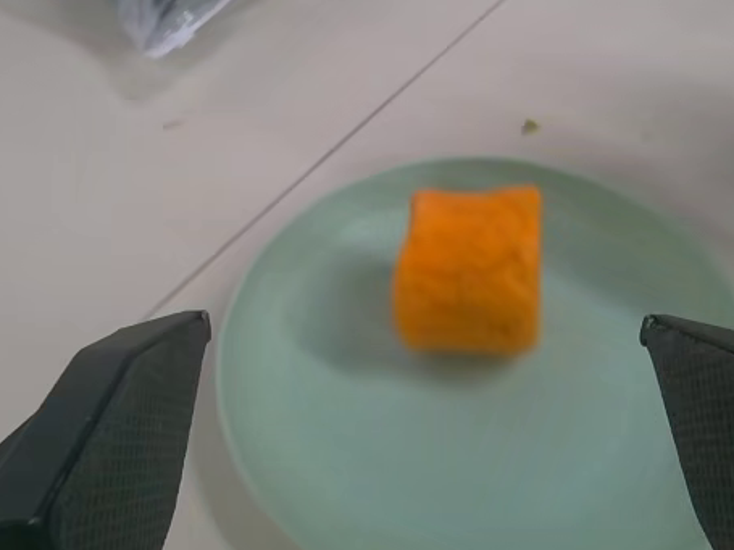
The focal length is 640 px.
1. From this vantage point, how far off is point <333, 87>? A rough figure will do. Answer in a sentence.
I'd say 37 cm.
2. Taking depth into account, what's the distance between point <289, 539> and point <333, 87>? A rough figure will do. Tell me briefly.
Around 26 cm, point to point.
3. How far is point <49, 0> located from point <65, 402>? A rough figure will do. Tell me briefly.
Best guess: 48 cm.
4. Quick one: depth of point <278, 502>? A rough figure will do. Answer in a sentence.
Point <278, 502> sits about 20 cm away.
